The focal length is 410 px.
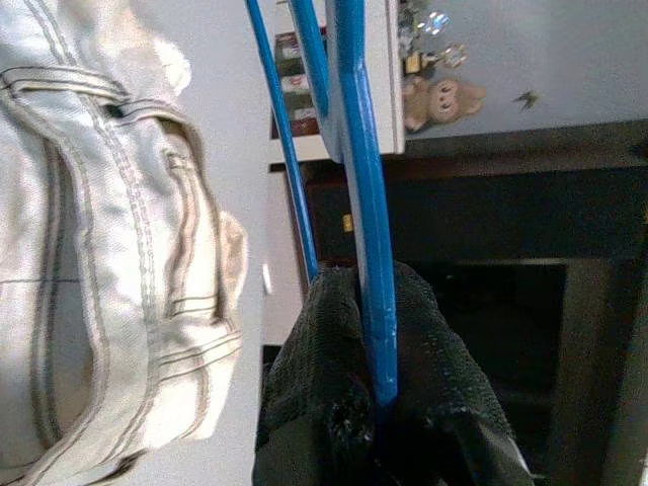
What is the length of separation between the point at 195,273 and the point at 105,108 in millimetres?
90

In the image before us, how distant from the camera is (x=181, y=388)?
18.0cm

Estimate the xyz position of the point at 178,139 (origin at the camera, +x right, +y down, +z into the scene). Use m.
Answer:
(-0.081, -0.056, 0.228)

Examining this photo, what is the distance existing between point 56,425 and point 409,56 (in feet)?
4.13

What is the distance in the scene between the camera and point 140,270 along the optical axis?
0.17 m

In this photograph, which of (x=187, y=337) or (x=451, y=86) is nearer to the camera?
(x=187, y=337)

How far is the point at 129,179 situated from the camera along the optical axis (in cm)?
18.2

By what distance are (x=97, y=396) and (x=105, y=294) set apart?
0.04 meters

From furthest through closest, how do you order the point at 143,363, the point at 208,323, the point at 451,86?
the point at 451,86, the point at 208,323, the point at 143,363

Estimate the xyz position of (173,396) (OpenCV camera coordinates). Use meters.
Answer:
(-0.064, 0.067, 0.173)

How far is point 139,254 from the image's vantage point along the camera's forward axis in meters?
0.17

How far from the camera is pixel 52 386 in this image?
0.555ft

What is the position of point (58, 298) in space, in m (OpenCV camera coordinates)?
(-0.113, 0.025, 0.173)

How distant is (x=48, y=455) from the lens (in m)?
0.14

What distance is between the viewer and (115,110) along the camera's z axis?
198 mm

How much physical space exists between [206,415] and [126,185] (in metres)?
0.12

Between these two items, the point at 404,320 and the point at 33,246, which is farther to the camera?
the point at 33,246

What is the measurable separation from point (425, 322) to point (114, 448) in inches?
5.52

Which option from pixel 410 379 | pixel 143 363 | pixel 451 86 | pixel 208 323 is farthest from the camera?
pixel 451 86

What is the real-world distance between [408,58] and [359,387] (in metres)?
1.30

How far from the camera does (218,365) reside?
0.706 feet

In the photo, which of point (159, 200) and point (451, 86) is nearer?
point (159, 200)

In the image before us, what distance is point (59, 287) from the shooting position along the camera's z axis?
0.569ft
